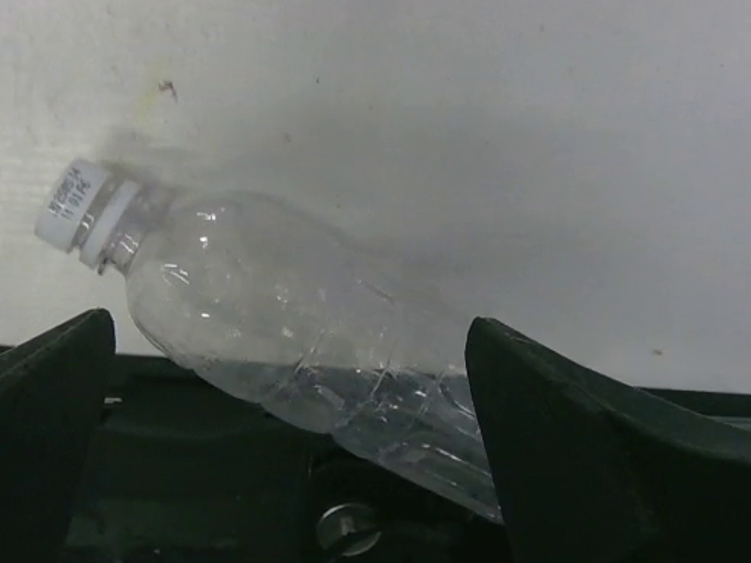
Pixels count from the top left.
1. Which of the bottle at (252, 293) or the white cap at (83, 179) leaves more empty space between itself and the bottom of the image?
The white cap.
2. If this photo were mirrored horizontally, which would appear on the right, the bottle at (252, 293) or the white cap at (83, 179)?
The white cap.
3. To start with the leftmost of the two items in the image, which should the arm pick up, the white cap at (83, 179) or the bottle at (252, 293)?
The white cap.
